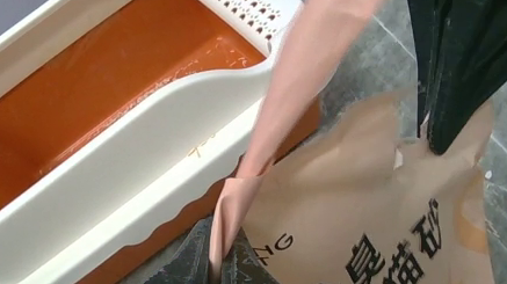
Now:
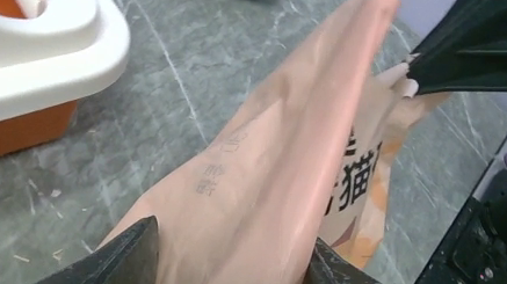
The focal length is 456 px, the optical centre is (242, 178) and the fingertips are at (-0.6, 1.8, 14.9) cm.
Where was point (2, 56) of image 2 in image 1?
[258, 92]
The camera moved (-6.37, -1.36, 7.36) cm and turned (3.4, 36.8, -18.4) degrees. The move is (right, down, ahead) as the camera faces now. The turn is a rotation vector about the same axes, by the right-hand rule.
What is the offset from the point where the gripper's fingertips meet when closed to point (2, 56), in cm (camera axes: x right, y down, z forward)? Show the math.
In image 1: (258, 92)
Lens distortion: small, but the point shifts too little to triangulate reliably
Depth ≈ 24.1 cm
Right of the camera = (x - centre x) * depth / focal length = (2 - 242) * 24.1 / 456 = -12.7 cm
Down from the camera = (y - centre y) * depth / focal length = (56 - 178) * 24.1 / 456 = -6.4 cm
Offset = (right, down, depth) - fingertips = (-12.7, -6.4, 24.1) - (-0.6, 1.8, 14.9) = (-12.1, -8.2, 9.2) cm
Between the fingers? no
